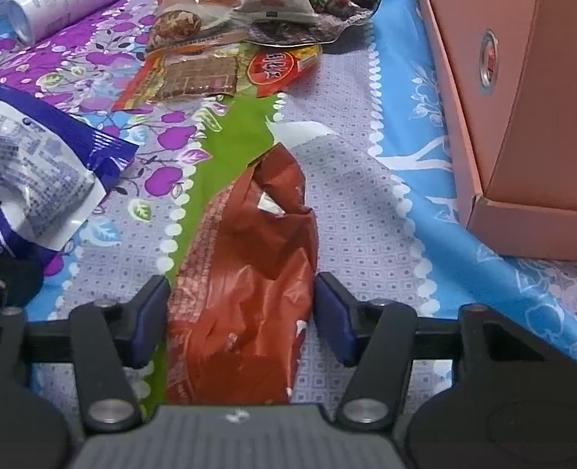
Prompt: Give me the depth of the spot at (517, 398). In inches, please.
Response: 2.3 in

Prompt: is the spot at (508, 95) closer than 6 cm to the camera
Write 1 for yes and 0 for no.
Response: 0

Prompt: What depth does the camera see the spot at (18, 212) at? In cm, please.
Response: 16.4 cm

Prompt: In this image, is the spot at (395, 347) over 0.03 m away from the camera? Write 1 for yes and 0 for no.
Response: 1

